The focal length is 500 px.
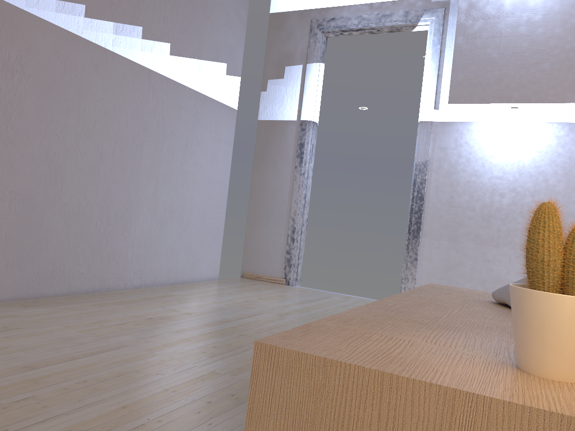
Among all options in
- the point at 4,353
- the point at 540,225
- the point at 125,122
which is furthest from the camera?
the point at 125,122

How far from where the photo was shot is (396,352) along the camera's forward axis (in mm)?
815

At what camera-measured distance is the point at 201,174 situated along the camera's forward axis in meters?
3.50

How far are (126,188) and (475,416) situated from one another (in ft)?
8.37

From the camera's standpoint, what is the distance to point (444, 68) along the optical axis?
3479mm

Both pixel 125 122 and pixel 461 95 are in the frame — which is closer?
pixel 125 122

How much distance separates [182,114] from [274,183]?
1048mm

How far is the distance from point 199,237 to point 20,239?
1.37 meters

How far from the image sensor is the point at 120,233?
9.39 ft

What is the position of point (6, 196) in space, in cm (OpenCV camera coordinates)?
(-126, -9, 223)

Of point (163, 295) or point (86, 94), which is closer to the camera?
point (86, 94)

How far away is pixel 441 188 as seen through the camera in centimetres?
344

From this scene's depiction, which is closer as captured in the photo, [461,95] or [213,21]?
[461,95]

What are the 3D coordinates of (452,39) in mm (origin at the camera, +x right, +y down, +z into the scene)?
(1151, -1229, 3467)

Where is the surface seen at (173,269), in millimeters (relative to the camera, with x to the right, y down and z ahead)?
(-758, 361, 3319)

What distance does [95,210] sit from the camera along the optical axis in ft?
8.80

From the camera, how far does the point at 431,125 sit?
349 cm

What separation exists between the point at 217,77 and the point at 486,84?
5.94ft

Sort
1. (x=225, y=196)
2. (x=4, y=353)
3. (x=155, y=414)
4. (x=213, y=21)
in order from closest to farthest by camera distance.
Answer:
(x=155, y=414) → (x=4, y=353) → (x=213, y=21) → (x=225, y=196)

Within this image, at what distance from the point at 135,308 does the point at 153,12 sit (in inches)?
68.2

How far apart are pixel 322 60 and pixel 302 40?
236mm

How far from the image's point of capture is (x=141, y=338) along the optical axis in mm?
1884

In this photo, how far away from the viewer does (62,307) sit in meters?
2.26
